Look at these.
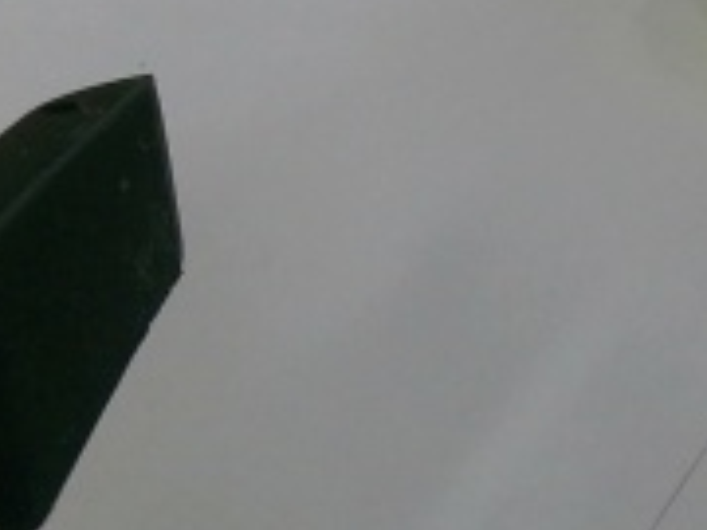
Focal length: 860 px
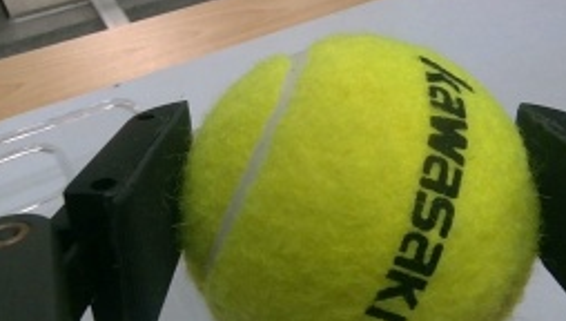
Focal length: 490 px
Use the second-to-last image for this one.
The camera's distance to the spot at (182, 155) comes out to 28 cm.
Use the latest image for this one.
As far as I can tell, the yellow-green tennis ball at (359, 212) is 7 cm from the camera.
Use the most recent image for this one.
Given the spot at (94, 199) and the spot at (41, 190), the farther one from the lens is the spot at (41, 190).
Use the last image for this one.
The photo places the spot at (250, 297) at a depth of 8 cm.
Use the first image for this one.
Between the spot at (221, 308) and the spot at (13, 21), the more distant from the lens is the spot at (13, 21).
